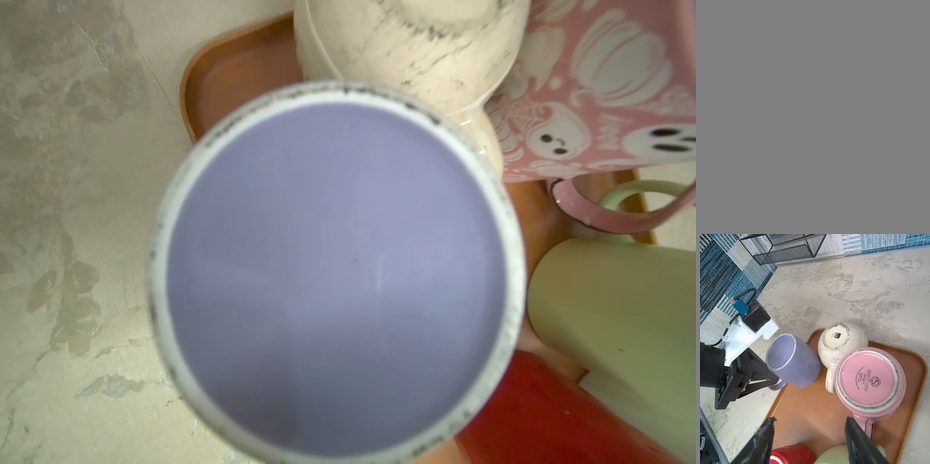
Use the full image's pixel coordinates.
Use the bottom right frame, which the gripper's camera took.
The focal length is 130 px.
How much lateral travel brings the tool tip in line with the orange tray near (807, 412)? In millimeters, please. Roughly is fine. Don't use digits. -> three millimetres left
Looking at this frame, how far are the fingertips from the upside-down pink mug near (868, 377)? In millimeters, please. Roughly is fine. Don't use digits. -> one hundred eleven millimetres
how much further forward from the fingertips to the upside-down cream marbled mug near (840, 340)
In millimeters, please. Roughly is fine. Don't use digits. -> one hundred sixty-two millimetres
Distance from the jaw tips to the orange tray near (807, 412) along the approach axis? In millimeters, please. Roughly is fine. Don't use digits. -> one hundred fifty-three millimetres
With 100 millimetres more along my pointing direction, would I still be short of the lavender mug near (794, 361)? Yes or no? -> yes
In this picture, the upside-down cream marbled mug near (840, 340) is left of the gripper or right? -> right
Should the hand be moved left or right to match up with the lavender mug near (794, 361)? -> left
